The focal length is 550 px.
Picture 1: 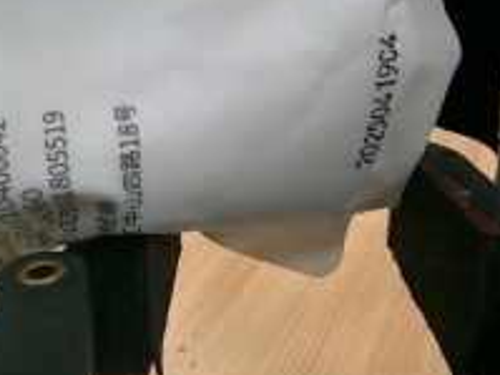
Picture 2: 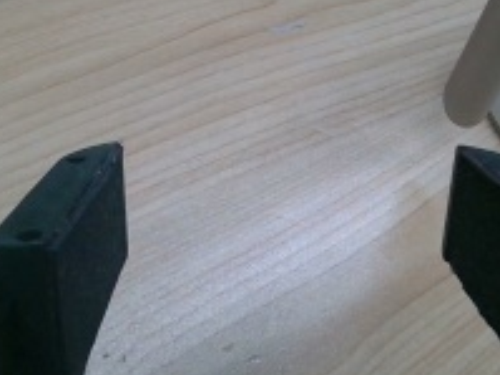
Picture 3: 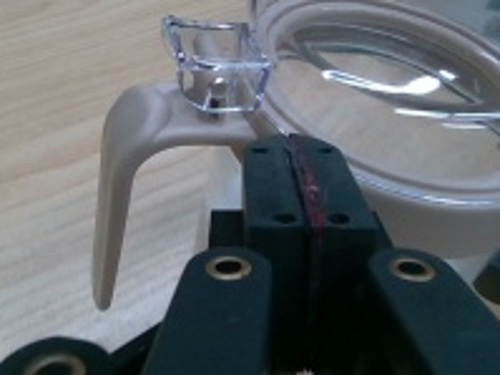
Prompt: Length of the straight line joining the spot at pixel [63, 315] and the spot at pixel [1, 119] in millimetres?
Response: 95 mm

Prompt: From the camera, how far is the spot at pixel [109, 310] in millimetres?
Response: 174 mm

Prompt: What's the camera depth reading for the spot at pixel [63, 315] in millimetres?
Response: 170 mm

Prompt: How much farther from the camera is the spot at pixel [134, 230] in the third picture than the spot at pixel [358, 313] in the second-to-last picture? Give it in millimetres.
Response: 51 mm

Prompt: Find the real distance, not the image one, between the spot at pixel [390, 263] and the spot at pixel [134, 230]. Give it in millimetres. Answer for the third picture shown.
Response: 137 mm

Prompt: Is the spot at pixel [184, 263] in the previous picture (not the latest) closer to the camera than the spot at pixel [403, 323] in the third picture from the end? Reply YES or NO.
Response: YES

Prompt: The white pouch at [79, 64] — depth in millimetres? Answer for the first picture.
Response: 60 mm

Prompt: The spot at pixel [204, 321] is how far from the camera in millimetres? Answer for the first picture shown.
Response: 228 mm

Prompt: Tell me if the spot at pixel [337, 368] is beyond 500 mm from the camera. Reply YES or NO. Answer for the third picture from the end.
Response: NO

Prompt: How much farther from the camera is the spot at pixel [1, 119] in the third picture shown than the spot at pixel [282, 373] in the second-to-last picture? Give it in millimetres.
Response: 87 mm

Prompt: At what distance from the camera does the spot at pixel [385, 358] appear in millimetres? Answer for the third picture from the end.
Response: 225 mm

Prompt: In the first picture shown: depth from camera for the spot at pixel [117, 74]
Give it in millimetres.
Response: 60 mm

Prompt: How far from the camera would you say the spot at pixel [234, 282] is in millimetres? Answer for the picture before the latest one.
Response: 148 mm

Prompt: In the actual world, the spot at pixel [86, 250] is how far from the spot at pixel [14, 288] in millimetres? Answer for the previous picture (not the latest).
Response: 12 mm

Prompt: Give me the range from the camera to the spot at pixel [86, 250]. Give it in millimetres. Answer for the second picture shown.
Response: 78 mm

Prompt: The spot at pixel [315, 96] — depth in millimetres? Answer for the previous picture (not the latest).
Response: 201 mm

